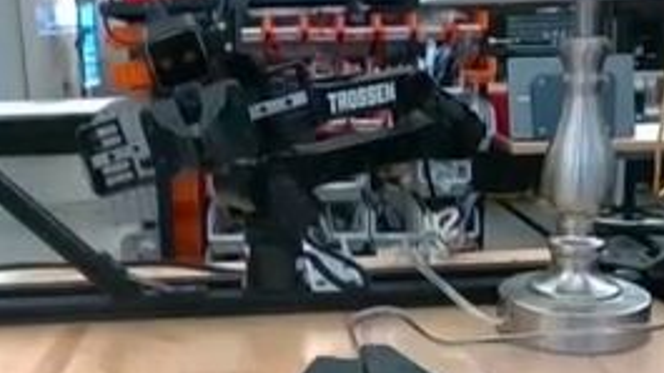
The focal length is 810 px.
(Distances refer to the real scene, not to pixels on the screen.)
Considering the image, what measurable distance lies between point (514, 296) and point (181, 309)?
11.73 inches

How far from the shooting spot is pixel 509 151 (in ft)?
7.732

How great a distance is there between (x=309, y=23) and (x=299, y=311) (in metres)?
1.712

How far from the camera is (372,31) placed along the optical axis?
7.568ft

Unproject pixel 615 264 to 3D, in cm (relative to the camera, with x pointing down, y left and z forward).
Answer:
(7.6, -27.2, 80.0)

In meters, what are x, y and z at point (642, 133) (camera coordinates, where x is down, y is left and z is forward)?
(-0.145, -0.876, 2.378)

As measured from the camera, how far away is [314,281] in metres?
0.771

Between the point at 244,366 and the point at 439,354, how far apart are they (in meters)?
0.156

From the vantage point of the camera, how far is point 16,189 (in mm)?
725

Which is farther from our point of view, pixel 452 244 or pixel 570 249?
pixel 452 244

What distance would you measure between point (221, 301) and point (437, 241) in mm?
266

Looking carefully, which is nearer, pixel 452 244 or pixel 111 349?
pixel 111 349

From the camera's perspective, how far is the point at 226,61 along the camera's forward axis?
652 mm

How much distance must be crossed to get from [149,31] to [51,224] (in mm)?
209

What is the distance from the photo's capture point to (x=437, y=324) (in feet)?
2.357

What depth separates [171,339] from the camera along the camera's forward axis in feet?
2.262

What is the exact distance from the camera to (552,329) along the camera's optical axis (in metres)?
0.665

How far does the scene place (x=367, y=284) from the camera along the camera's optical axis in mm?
772

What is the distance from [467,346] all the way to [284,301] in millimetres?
176

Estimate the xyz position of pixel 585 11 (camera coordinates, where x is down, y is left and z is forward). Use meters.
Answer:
(-0.135, -0.195, 0.653)
